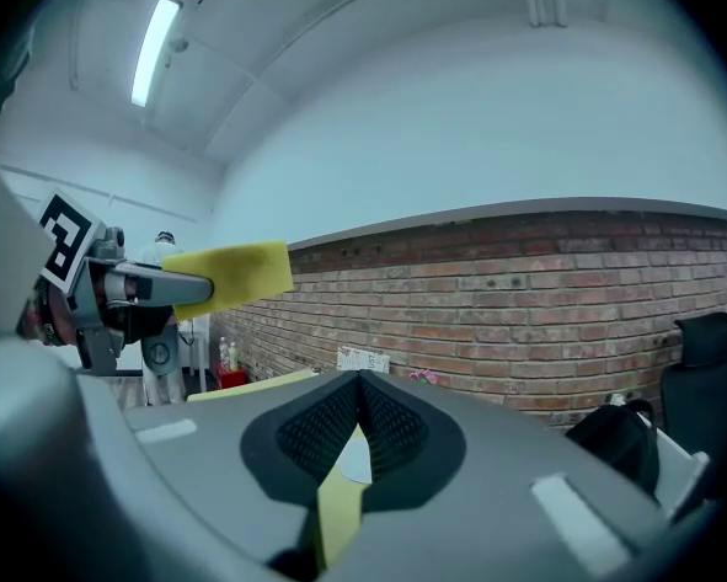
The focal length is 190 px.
The depth of point 337,282 is 923 mm.
Straight-line distance, point 281,364 to point 234,322: 848 mm.
Relative to the camera, point 281,364 sits at a depth of 1120 mm.
Point 337,282 lies at a distance from point 260,166 of about 1395 mm.
